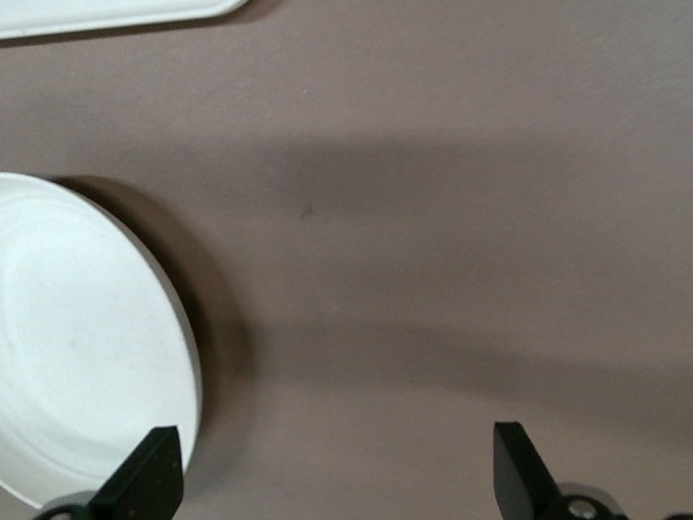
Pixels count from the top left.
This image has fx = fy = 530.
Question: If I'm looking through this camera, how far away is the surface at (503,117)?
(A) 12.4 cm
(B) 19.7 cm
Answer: (B)

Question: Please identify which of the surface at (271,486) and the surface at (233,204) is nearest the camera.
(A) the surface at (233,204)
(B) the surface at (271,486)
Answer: (A)

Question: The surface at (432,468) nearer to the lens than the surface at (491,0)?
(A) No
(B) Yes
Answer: (A)

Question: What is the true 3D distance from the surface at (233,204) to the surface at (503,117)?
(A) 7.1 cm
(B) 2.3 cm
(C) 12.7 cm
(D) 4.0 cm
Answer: (C)

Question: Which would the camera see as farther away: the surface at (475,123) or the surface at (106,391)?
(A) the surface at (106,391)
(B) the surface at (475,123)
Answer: (A)

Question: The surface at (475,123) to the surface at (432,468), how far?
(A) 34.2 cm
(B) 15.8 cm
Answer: (B)

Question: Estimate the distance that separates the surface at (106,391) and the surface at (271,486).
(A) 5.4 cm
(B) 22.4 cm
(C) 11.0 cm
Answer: (C)

